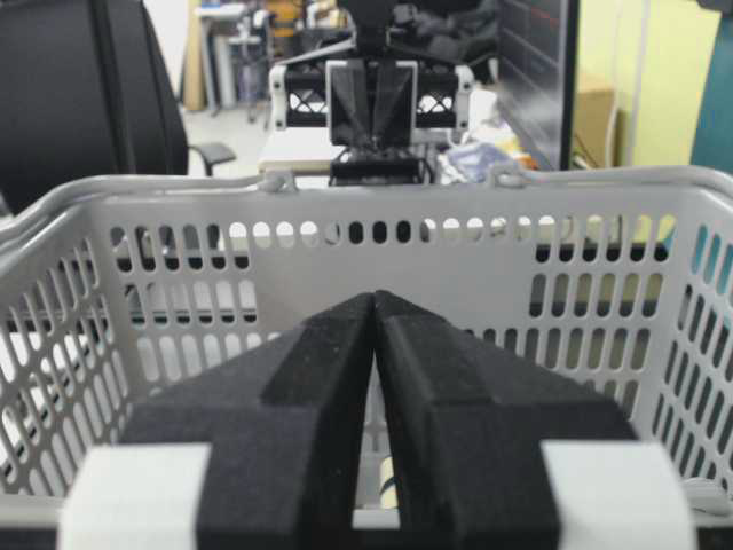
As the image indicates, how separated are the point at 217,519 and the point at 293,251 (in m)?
0.41

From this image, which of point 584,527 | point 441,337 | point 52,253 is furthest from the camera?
point 52,253

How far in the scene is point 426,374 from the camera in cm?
10.1

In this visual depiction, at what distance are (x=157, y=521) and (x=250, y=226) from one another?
40.5cm

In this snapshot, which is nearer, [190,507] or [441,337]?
[190,507]

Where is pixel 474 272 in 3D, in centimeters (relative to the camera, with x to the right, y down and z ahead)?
(7.5, -0.9, 49.5)

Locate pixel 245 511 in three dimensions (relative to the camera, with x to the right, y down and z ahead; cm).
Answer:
(-1.2, 2.4, 7.9)

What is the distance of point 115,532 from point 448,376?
0.05 metres

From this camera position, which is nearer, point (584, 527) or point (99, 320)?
point (584, 527)

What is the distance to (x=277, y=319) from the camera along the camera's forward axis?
1.694ft

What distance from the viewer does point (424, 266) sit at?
494 mm

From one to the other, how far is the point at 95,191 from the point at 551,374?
43.0 centimetres

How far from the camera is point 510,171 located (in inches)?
18.93

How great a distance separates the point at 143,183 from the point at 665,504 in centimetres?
44.4

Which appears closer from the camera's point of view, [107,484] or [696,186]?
[107,484]

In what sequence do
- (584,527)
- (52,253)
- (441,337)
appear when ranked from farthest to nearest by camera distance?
1. (52,253)
2. (441,337)
3. (584,527)

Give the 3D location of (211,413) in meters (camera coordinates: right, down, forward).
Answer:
(-0.017, 0.015, 0.086)

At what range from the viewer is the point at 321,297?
0.51 m

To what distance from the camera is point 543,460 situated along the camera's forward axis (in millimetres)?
79

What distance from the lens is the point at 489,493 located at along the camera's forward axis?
7.8cm

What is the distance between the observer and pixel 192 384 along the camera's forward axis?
0.10 meters

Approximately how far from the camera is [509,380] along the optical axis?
96 millimetres
